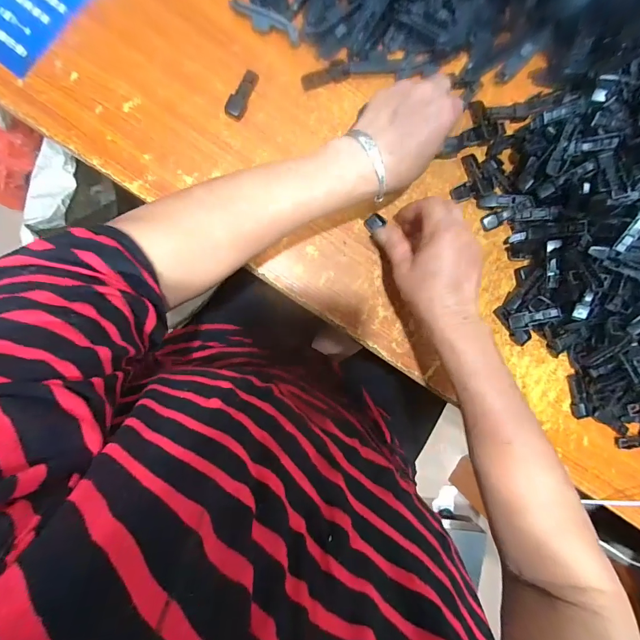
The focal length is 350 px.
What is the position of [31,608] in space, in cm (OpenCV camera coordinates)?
(-8.7, 8.7, 10.7)

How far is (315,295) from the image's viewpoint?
0.377 m

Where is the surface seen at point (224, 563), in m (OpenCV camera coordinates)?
(-0.041, 0.105, 0.152)

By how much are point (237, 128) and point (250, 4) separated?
0.123 meters

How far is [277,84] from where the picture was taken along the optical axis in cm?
37.0

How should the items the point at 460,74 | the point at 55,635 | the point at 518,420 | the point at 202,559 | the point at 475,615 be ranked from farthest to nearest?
the point at 460,74
the point at 518,420
the point at 475,615
the point at 202,559
the point at 55,635

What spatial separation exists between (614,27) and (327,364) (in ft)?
1.558

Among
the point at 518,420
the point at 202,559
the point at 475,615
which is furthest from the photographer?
the point at 518,420

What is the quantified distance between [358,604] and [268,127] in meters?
0.403

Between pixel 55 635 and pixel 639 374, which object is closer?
pixel 55 635

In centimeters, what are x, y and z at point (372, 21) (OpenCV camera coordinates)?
(5.3, -30.0, 35.4)

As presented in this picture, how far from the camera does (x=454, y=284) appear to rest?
30.5 cm

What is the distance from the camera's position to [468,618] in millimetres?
199

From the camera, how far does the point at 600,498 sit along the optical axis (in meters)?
0.410

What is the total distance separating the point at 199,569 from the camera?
146 mm

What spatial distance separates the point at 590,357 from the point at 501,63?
0.334 metres

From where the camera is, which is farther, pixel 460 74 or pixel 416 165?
pixel 460 74

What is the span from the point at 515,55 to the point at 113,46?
421 millimetres

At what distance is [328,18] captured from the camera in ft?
1.191

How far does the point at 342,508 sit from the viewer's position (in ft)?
0.722

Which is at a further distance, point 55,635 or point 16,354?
point 16,354

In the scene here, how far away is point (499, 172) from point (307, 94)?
0.226m

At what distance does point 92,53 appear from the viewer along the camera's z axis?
0.352 meters
